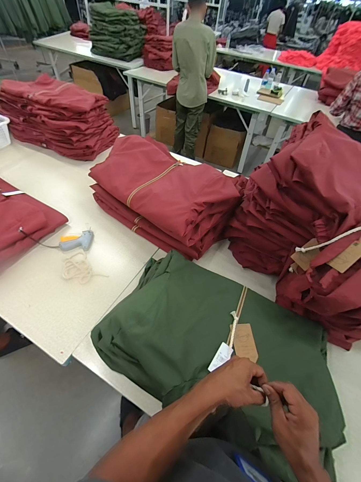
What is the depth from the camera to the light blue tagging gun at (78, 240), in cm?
85.5
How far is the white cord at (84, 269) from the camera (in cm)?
77.7
